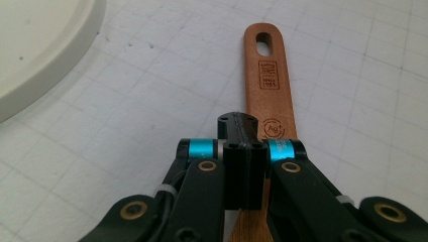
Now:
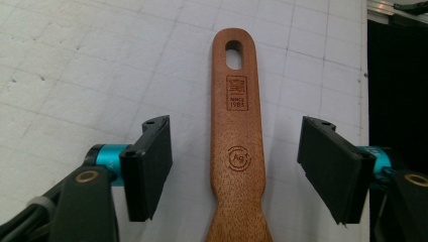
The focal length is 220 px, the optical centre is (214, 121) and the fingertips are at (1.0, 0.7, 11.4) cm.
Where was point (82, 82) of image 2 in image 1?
[182, 53]
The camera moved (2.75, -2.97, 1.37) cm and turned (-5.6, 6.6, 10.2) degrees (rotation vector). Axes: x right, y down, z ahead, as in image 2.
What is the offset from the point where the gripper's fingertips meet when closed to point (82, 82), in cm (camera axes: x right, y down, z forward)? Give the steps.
In image 1: (182, 53)
Lens distortion: small
Without the rotation = (182, 53) rotated by (5.6, -6.6, -10.2) degrees = (140, 36)
Parallax in x = 140 - 82 = 58 px
Pixels from centre = 140 - 214 = -74 px
Depth = (focal length * move right - pixels from centre * move ahead) / parallax = (220 * 2.75 - (-74) * 1.37) / 58 = (605 - (-101.38)) / 58 = 706.38 / 58 = 12.2 cm
Right of the camera = (x - centre x) * depth / focal length = (82 - 214) * 12.2 / 220 = -7.3 cm
Down from the camera = (y - centre y) * depth / focal length = (82 - 121) * 12.2 / 220 = -2.2 cm
Offset = (right, down, depth) - fingertips = (-7.3, -2.2, 12.2) - (1.0, 0.7, 11.4) = (-8.3, -2.9, 0.8) cm
Would the fingertips close on that exact spot? no
